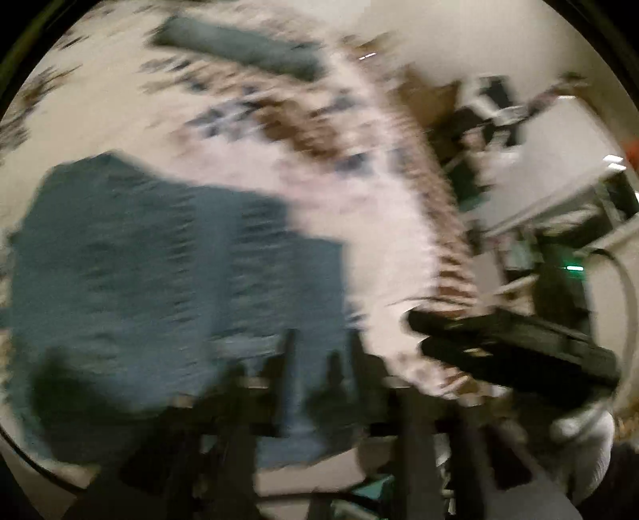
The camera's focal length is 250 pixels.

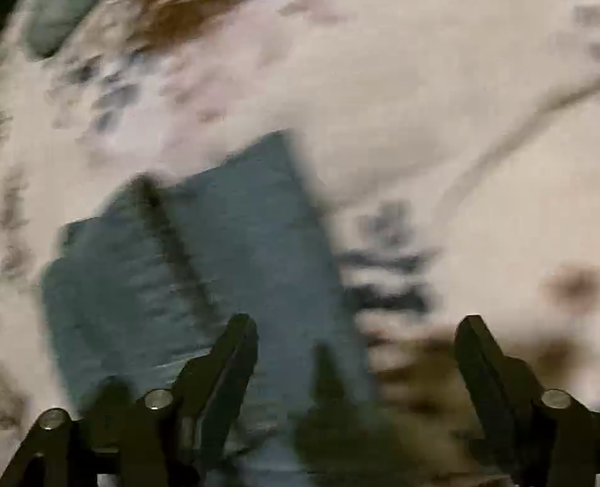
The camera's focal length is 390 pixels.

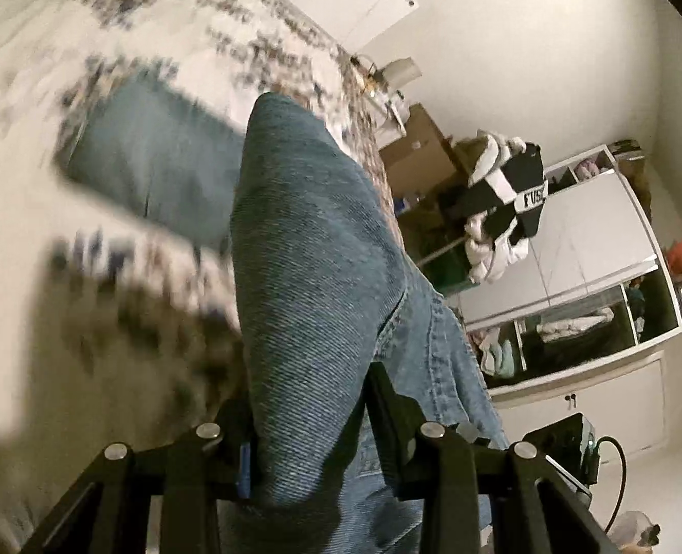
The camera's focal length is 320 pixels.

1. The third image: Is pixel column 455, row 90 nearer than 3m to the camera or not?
yes
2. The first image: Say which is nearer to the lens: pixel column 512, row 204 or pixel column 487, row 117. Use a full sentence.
Of pixel column 512, row 204 and pixel column 487, row 117, the lower depth value goes to pixel column 487, row 117.
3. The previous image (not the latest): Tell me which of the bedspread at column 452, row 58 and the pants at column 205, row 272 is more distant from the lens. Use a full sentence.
Measured from the camera, the farther of the bedspread at column 452, row 58 and the pants at column 205, row 272 is the pants.
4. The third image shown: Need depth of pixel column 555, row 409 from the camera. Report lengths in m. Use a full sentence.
Relative to the camera, pixel column 555, row 409 sits at a depth of 2.26m.
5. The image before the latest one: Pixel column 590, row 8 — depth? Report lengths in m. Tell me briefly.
The camera is separated from pixel column 590, row 8 by 0.14m.
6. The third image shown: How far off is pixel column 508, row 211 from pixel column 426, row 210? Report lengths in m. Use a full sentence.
The distance separating pixel column 426, row 210 and pixel column 508, row 211 is roughly 0.78m.
